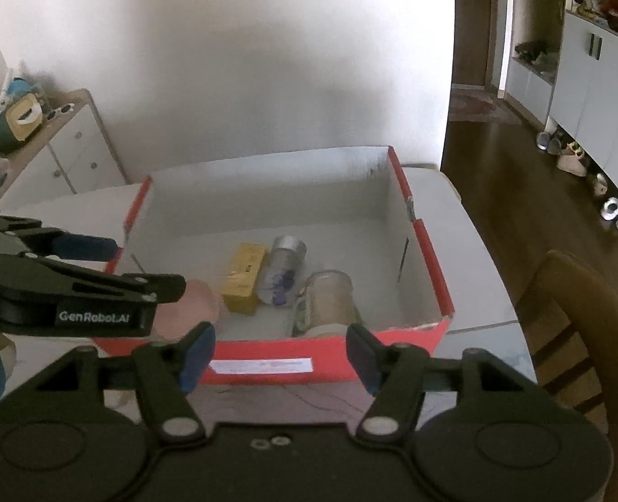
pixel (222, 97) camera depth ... 106.0 cm
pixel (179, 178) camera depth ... 36.7 cm
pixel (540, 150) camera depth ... 187.5 cm
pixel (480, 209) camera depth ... 154.4 cm
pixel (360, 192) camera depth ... 39.3 cm
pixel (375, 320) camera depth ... 33.2 cm
